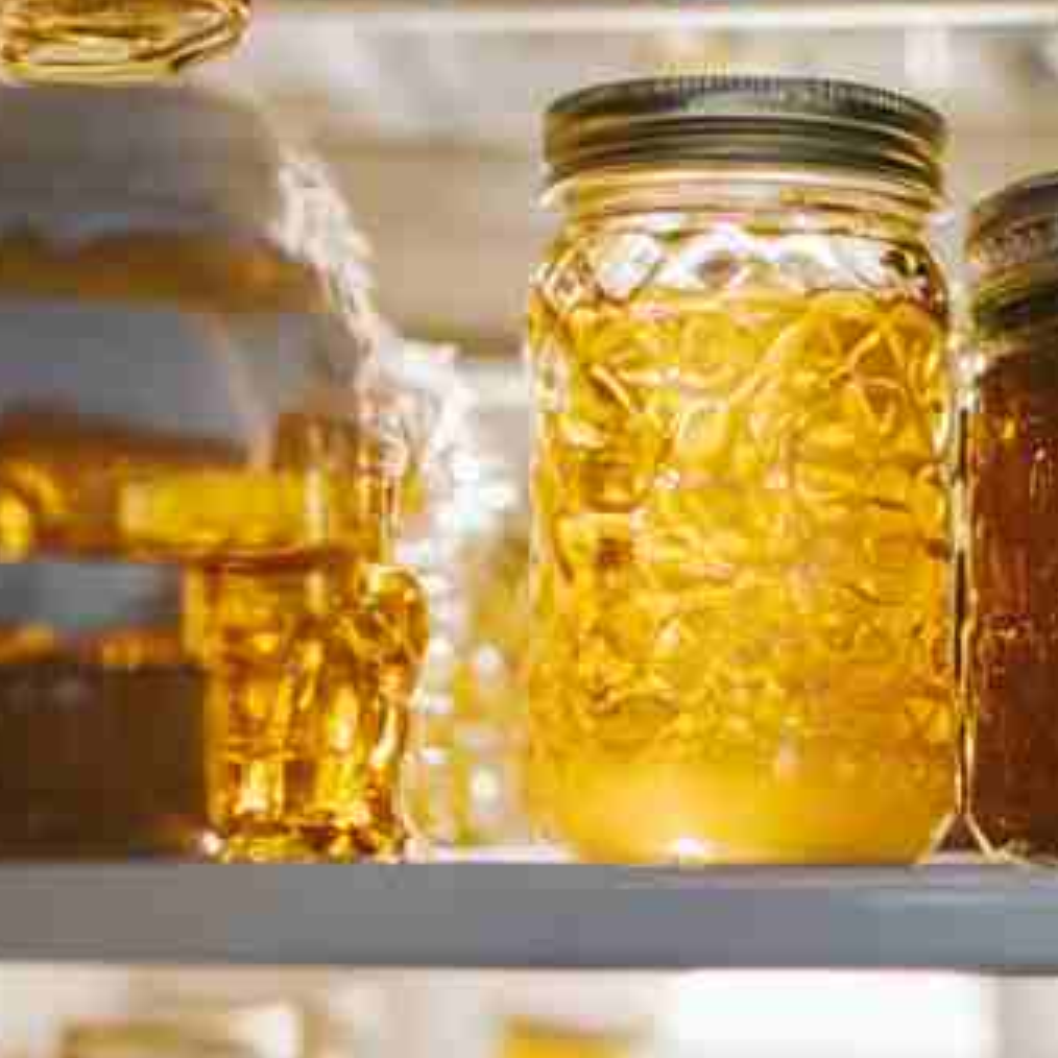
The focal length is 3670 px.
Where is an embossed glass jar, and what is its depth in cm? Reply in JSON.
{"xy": [743, 477], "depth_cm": 66.1}
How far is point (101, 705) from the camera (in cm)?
61.7
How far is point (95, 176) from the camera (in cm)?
60.8
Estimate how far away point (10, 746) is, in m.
0.615
